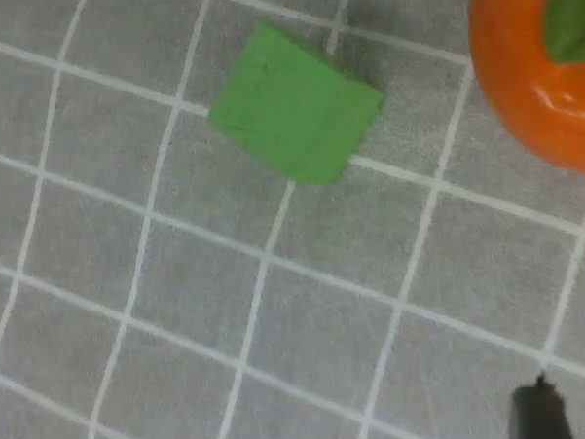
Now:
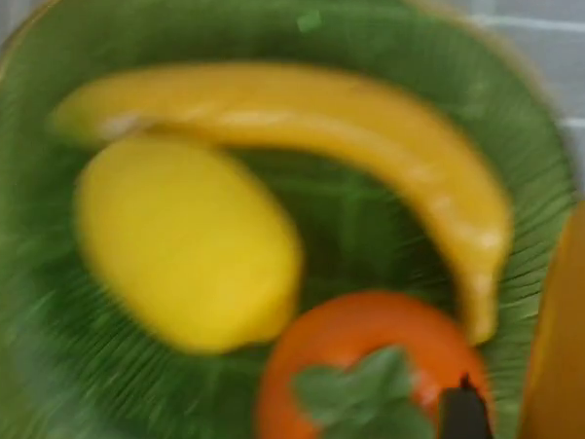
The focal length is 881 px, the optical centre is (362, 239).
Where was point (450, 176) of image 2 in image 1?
out of view
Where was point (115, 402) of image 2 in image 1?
out of view
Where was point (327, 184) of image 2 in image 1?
out of view
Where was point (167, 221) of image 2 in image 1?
out of view
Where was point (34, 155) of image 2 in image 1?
out of view
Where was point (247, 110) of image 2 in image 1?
out of view
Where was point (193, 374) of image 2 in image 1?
out of view
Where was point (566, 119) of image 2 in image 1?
out of view
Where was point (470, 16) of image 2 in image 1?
out of view
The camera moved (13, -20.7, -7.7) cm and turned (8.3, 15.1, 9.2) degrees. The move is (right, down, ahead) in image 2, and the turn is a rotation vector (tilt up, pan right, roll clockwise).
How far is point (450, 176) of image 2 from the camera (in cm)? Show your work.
Same point in image 1: out of view, so can't triangulate
Depth ~ 30.9 cm
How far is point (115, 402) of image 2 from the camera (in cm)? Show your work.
Same point in image 1: out of view, so can't triangulate
Depth ~ 34.5 cm
